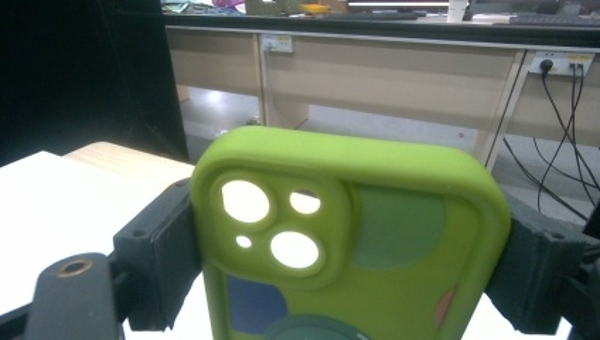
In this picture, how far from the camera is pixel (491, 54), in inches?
48.5

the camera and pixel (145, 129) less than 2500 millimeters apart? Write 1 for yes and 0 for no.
1

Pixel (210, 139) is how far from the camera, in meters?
2.052

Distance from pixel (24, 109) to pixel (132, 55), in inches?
18.4

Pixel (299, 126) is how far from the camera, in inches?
87.0

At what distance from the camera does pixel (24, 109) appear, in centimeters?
100.6

